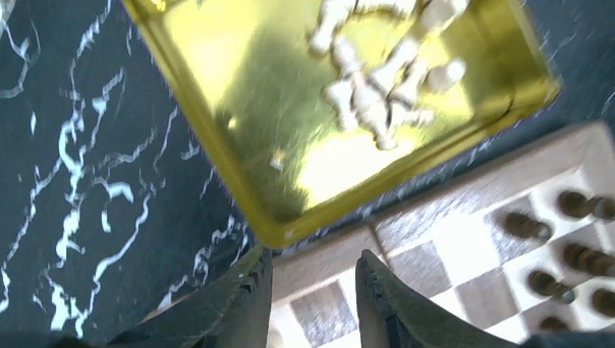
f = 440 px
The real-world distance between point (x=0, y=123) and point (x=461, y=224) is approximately 10.6 inches.
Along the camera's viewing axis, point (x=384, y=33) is 10.1 inches out.
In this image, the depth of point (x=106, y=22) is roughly 10.2 inches.
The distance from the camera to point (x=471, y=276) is 9.5 inches.
